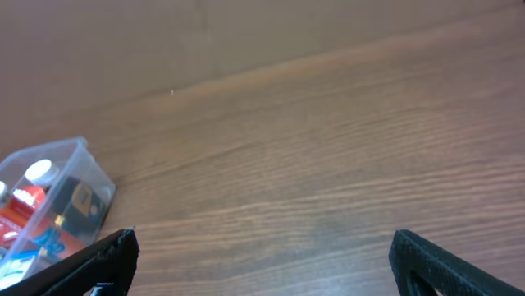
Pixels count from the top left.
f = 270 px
For alignment with the container at (59,231), what lateral step should the arm take, in inches? Answer: left 9.8
Estimate how much forward motion is left before the fingertips come level with the white cap at (43,171). Measure in inches. Answer: 8.2
The container at (59,231) — how far ahead of the fingertips along the approach axis, in inches? Answer: 7.1
Which way is the white cap at (43,171), left or right of the gripper jaws? Answer: left
